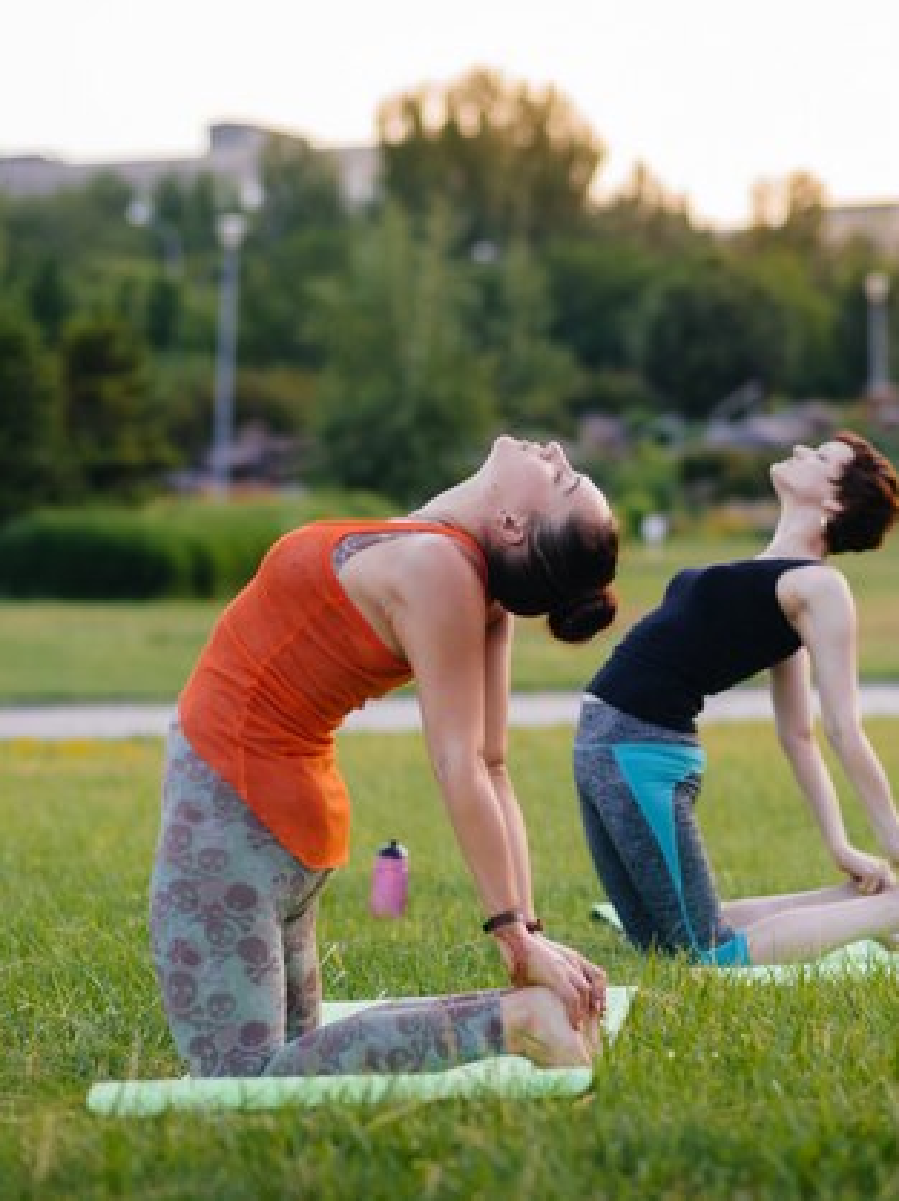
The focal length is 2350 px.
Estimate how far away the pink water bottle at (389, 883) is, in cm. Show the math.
Edge pixels: (393, 839), (386, 918)
True span ~ 26.8 cm
Span in pixels = sqrt((393 - 386)**2 + (918 - 839)**2) = 79 px
Distance from the camera = focal length * true span / span in pixels = 2350 * 26.8 / 79 = 797.2 cm
